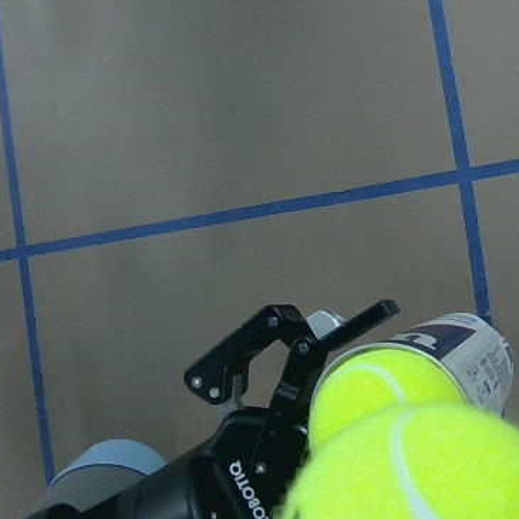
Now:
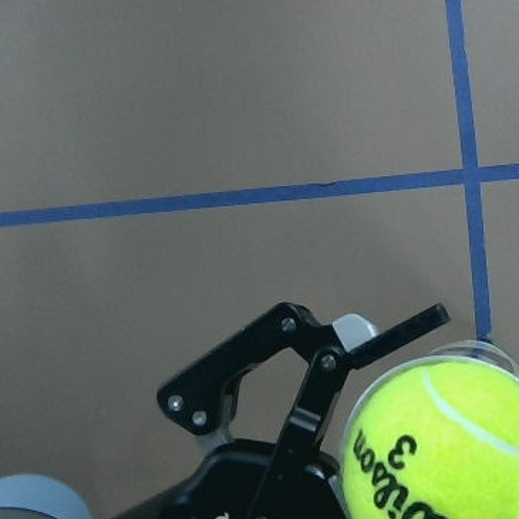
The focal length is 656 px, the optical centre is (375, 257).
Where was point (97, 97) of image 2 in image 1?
[153, 133]
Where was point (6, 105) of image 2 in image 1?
[84, 146]
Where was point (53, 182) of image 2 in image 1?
[125, 206]
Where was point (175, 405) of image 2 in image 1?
[197, 383]
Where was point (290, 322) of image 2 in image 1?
[274, 319]
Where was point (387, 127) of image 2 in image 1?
[389, 138]
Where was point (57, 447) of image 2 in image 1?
[146, 420]
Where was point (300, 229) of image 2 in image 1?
[323, 232]
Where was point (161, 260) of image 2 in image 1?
[214, 265]
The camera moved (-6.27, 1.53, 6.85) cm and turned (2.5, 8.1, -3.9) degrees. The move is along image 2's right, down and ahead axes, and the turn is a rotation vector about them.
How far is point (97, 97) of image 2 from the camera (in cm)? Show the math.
Match in image 1: (153, 133)
Lens distortion: small
Corrected for the turn = (153, 133) rotated by (-2.5, -8.1, 3.9) degrees = (55, 137)
Shift in x = 55 − 97 = -42 px
Pixels from centre = 55 − 375 = -320 px
Depth = (focal length × move right − pixels from centre × move ahead) ÷ shift = (656 × (-6.27) − (-320) × 6.85) ÷ (-42) = (-4113.12 − (-2192)) ÷ (-42) = -1921.12 ÷ (-42) = 45.7 cm
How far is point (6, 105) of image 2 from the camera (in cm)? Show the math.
Match in image 1: (84, 146)
Lens distortion: small
Corrected for the turn = (84, 146) rotated by (-2.5, -8.1, 3.9) degrees = (-24, 144)
Shift in y = 144 − 105 = 39 px
Pixels from centre = 144 − 257 = -113 px
Depth = (focal length × move down − pixels from centre × move ahead) ÷ shift = (656 × 1.53 − (-113) × 6.85) ÷ 39 = (1003.68 − (-774.05)) ÷ 39 = 1777.73 ÷ 39 = 45.6 cm
